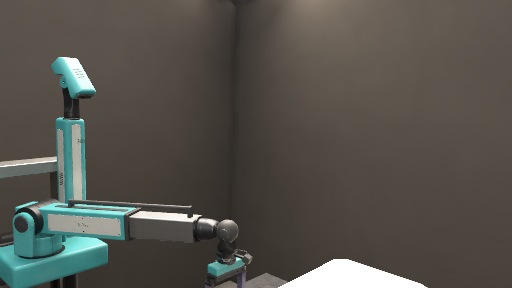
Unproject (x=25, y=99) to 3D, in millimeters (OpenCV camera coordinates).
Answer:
(-1260, -243, 2306)

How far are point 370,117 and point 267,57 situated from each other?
3.154 feet

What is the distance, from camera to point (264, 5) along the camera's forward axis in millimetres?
3165

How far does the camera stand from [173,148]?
10.079 feet

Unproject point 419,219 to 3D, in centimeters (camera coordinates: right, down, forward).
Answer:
(96.2, 44.4, 248.3)

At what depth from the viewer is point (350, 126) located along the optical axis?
108.18 inches

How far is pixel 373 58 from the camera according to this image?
8.540 ft

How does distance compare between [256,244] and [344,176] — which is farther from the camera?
[256,244]

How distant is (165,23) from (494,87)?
81.20 inches

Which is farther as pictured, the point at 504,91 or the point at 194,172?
the point at 194,172

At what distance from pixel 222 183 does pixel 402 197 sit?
4.879 ft

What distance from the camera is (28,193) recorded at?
237.1cm

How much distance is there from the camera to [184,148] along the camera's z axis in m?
3.15

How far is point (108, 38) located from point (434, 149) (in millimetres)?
2058

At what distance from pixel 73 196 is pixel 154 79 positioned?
134.2 cm

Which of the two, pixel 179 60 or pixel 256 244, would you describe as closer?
pixel 179 60

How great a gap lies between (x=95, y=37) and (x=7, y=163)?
3.732ft

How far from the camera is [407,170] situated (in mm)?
2510

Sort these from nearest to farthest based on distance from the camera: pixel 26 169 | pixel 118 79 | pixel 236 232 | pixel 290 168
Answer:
pixel 236 232 < pixel 26 169 < pixel 118 79 < pixel 290 168

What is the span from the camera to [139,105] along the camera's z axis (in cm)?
282.8

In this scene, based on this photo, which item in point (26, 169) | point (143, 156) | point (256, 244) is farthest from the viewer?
point (256, 244)

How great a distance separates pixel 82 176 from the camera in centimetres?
174.1

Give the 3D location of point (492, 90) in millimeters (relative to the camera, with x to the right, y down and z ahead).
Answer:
(1217, -275, 2171)
